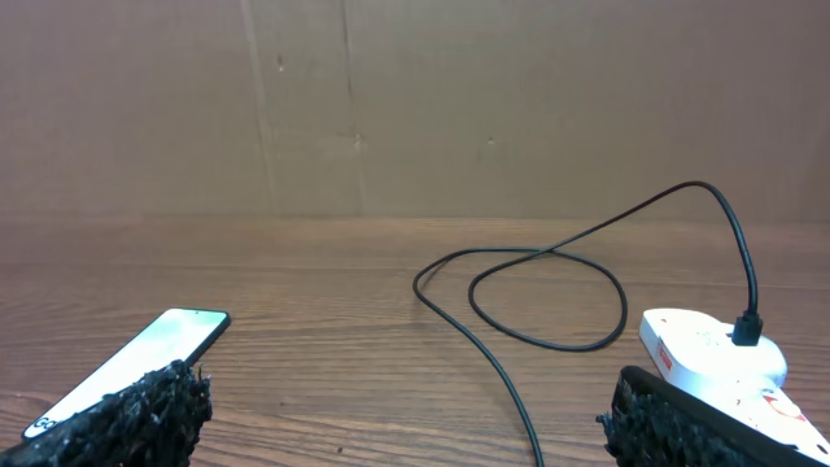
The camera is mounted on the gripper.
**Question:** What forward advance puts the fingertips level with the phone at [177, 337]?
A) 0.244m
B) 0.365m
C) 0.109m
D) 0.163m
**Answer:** A

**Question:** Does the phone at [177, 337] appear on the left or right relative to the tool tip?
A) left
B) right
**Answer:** A

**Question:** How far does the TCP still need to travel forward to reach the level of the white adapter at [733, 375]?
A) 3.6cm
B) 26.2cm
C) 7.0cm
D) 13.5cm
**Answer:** D

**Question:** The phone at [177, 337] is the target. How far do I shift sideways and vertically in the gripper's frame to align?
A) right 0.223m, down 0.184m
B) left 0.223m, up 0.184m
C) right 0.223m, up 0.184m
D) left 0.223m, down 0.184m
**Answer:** D

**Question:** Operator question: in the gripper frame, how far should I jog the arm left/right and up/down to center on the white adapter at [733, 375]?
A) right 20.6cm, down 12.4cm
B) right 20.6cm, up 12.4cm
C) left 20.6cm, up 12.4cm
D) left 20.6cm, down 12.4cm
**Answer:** A

